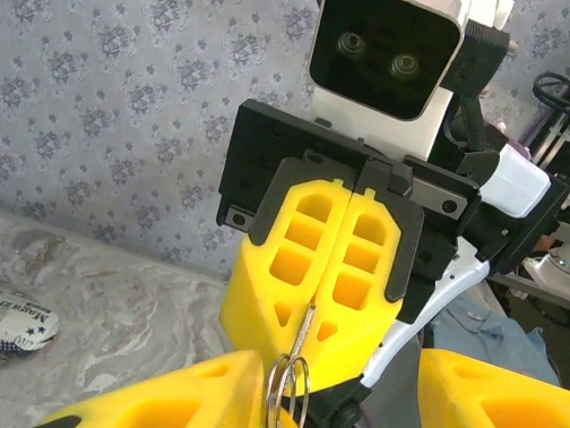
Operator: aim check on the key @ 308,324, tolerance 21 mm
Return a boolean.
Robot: true
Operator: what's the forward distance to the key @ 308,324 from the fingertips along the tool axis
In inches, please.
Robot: 0.9 in along the approach axis.
